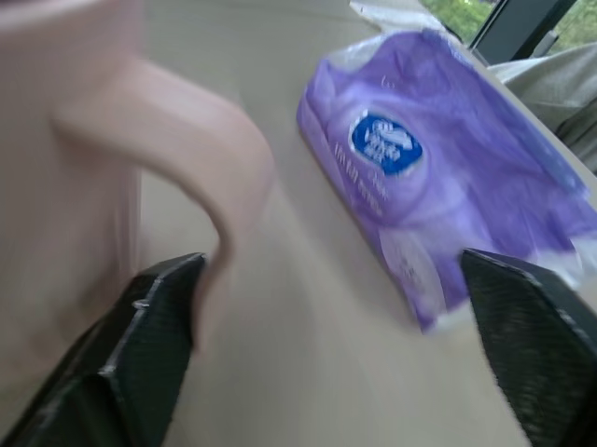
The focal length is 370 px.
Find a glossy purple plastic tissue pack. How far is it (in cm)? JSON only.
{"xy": [448, 178], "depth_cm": 15.5}
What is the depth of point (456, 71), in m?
0.18
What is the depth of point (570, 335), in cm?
6.1
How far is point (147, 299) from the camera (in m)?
0.07
